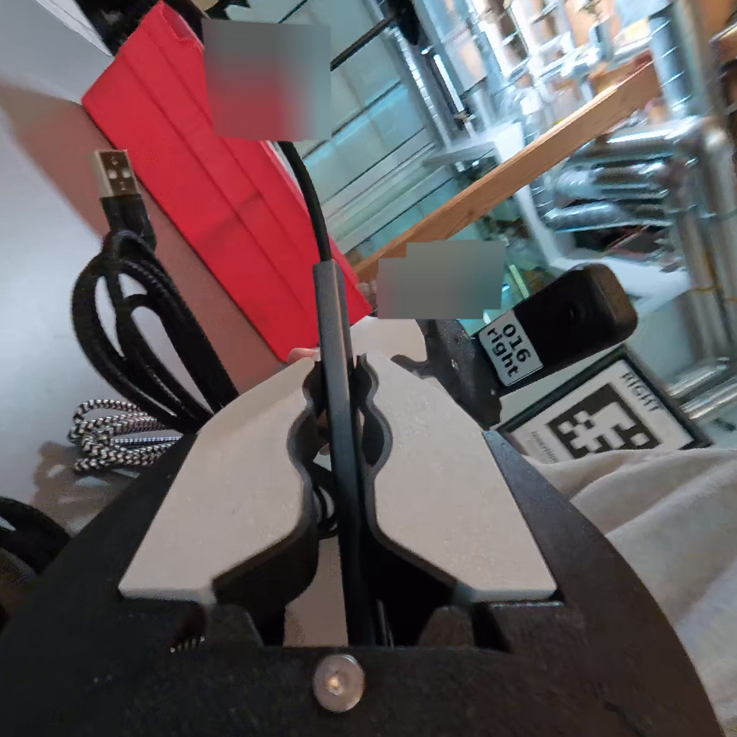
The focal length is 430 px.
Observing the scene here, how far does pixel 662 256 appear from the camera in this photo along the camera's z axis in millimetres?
3313

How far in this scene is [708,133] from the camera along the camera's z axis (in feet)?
7.16

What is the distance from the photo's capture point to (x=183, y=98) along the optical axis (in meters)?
0.34

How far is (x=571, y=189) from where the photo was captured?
3.71 meters

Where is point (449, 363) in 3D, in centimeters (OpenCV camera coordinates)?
(4.4, -0.1, 24.1)

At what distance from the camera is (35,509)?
109 millimetres

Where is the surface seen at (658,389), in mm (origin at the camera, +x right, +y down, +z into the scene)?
(565, 45, 875)

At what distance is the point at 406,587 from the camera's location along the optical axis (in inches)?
2.70

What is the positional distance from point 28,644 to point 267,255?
0.36 metres

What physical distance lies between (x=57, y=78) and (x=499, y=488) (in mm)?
441

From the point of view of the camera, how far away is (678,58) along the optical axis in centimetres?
230.2

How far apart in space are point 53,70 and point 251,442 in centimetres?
41.2

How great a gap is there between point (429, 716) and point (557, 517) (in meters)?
0.04

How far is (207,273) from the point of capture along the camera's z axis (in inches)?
15.02

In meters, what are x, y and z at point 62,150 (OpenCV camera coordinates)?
(-0.195, -0.137, 0.269)

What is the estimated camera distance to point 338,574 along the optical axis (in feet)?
0.88

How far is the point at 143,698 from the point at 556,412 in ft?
3.13
